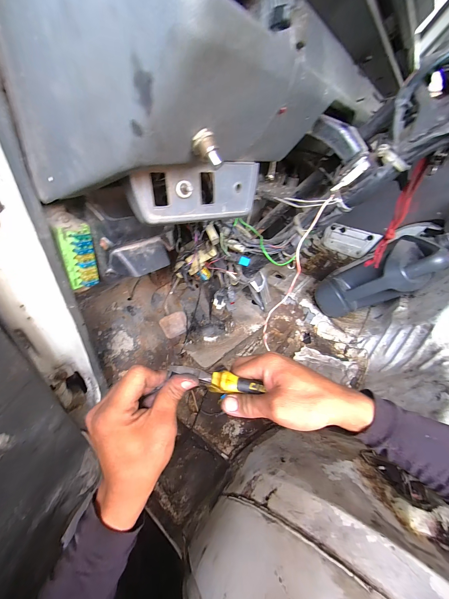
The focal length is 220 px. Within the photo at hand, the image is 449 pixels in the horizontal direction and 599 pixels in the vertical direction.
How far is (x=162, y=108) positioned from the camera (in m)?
0.132

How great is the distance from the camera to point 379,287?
585 mm

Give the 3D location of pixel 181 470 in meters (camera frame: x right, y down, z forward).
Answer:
(-0.091, 0.358, 0.472)

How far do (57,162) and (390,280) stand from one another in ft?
2.208

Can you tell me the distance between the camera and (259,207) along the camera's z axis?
0.543 m

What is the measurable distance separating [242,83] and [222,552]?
44.6 centimetres

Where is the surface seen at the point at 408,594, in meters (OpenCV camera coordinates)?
(0.144, 0.230, 0.176)

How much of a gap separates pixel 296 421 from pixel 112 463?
0.561ft

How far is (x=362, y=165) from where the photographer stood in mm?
285

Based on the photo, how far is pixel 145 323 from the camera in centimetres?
60.8

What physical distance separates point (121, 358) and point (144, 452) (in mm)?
381

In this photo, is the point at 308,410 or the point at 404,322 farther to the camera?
the point at 404,322

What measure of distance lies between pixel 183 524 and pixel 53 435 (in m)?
0.282

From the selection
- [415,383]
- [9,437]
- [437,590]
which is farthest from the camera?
[415,383]

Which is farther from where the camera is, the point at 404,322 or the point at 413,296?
the point at 413,296

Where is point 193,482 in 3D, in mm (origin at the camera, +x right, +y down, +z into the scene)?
(-62, 370, 455)

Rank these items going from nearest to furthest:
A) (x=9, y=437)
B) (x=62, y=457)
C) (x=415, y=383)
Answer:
(x=9, y=437), (x=62, y=457), (x=415, y=383)

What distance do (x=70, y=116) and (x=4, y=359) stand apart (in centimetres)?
24.7

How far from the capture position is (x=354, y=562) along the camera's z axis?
0.195 m

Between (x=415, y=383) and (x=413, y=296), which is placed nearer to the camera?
(x=415, y=383)

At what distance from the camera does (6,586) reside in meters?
0.237

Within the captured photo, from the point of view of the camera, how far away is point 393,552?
196mm

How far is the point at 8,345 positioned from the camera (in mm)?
249
